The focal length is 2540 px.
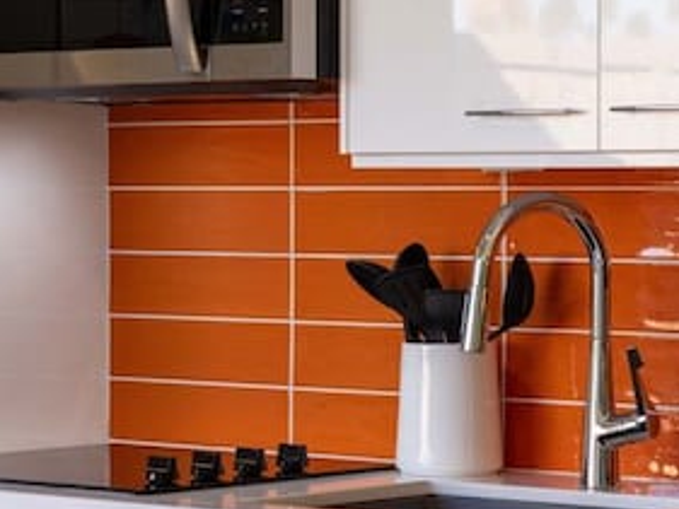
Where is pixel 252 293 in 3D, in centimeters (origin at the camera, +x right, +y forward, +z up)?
(-14, 410, -6)

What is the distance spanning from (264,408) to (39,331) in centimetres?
39

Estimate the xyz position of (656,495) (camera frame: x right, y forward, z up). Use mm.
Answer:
(429, 3430, -328)

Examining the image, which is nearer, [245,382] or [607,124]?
[607,124]

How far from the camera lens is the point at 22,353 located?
4.12m

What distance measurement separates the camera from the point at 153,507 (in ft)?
10.9

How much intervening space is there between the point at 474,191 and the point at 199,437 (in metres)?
0.69

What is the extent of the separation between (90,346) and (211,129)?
426 millimetres

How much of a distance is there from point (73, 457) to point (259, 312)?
379 mm

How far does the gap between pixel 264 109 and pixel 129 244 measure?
372 mm

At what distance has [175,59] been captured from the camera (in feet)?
11.9

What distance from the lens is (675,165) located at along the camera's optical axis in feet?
10.6

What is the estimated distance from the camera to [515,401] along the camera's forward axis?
12.4 feet

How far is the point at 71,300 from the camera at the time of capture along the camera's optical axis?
4.20 meters

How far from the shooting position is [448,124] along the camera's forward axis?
3.43 meters

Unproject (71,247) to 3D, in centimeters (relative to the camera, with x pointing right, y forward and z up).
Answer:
(-44, 420, 1)

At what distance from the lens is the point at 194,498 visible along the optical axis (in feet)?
11.1

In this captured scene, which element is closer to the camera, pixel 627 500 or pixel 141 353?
pixel 627 500

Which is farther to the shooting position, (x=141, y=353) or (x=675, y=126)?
(x=141, y=353)

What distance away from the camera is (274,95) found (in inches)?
151

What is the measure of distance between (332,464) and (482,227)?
424mm
